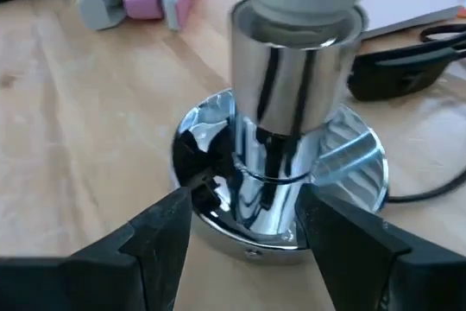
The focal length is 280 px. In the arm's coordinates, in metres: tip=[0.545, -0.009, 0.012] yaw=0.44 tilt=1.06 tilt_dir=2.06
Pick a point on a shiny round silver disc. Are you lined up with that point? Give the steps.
Shiny round silver disc: pixel (204, 167)
Where the gripper would land if lowered vertically: (249, 210)
Error right in the picture: about -0.020 m
Error up in the picture: about 0.021 m
Picture right, in the arm's axes = (cos(yaw), sin(yaw)) = (cos(0.44), sin(0.44)) = (0.905, 0.426)
Picture up, in the arm's axes = (-sin(yaw), cos(yaw)) = (-0.426, 0.905)
Move = error right * picture right + error up * picture up = -0.020 * (0.905, 0.426) + 0.021 * (-0.426, 0.905) = (-0.027, 0.010) m
Target = tip + move = (0.545, -0.009) + (-0.027, 0.010) = (0.518, 0.001) m
Distance to move = sqrt((-0.027)^2 + 0.010^2) = 0.029 m
Lined up (within 0.02 m)? 0.029 >= 0.02, so no
